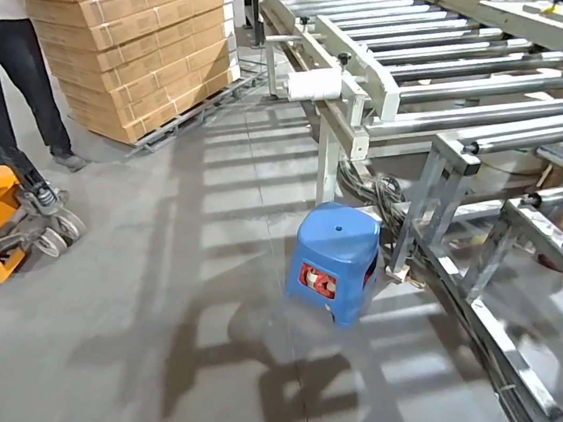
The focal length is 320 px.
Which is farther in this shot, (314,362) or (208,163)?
(208,163)

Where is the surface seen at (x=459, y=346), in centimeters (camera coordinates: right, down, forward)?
(61.4, 46.8, 118.5)

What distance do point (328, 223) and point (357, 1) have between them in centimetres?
211.8

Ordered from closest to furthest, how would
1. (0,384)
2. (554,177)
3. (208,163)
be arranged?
(0,384)
(554,177)
(208,163)

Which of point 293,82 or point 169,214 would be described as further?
point 169,214

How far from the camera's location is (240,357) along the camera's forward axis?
1.14 metres

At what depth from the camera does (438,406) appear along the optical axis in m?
1.07

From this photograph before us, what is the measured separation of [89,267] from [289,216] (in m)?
0.97

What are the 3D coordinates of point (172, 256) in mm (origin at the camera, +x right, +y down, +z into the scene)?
(-510, 211, 1483)

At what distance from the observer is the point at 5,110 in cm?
168.7

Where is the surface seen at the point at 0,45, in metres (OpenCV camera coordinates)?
(-1.441, -0.845, 1.537)

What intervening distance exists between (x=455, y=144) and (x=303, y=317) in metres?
0.80

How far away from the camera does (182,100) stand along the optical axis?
7.429ft

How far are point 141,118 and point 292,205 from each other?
1.20 metres

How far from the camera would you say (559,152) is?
128.7cm

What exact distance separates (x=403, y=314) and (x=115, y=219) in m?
1.42

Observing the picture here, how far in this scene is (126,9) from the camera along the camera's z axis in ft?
5.50

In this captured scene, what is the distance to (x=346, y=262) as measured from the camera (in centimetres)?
107.7

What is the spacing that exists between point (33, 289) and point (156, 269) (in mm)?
528

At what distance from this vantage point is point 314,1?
7.947 ft

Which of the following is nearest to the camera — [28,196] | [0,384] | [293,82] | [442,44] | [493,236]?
[493,236]

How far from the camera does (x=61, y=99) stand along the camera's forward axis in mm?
2146
